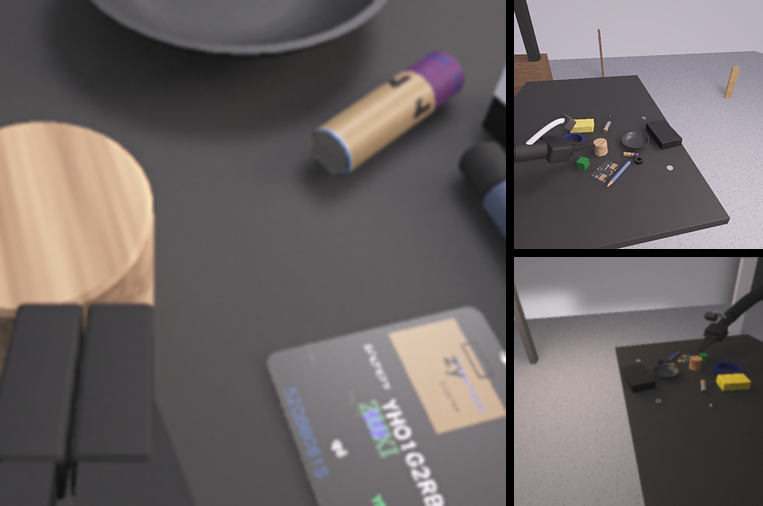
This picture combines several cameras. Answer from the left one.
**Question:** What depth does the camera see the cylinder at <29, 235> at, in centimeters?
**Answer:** 15.6 centimeters

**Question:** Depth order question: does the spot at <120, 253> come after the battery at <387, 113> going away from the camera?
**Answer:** nope

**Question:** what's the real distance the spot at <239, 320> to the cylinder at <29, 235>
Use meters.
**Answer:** 0.065 meters

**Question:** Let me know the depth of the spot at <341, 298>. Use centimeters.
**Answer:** 21.0 centimeters

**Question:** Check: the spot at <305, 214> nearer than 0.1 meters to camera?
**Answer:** nope

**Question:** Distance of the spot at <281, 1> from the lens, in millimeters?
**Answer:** 267 millimeters

